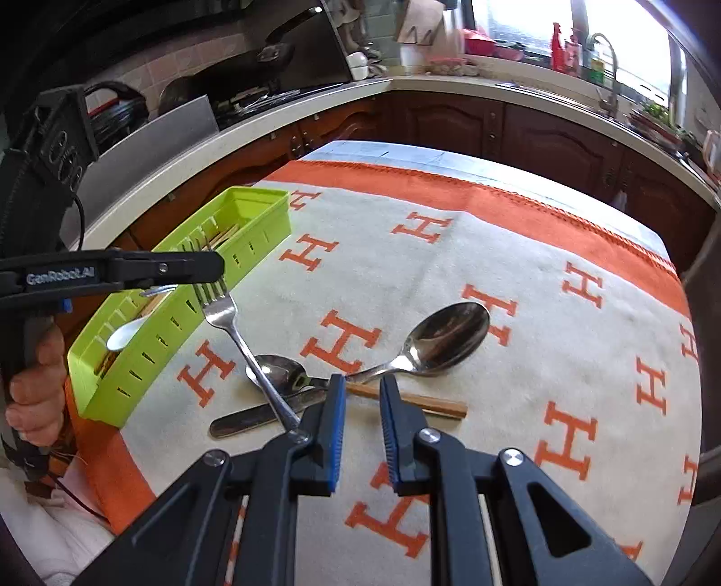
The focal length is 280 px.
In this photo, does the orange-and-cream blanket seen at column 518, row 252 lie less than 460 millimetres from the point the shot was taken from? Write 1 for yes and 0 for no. 1
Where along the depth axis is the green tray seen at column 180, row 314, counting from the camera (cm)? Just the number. 20.1
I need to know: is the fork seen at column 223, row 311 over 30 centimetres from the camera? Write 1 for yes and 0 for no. 0
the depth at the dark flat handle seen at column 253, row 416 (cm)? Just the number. 16.5
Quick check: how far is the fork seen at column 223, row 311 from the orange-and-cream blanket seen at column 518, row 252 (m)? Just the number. 0.251
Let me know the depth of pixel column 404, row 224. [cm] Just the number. 27.1
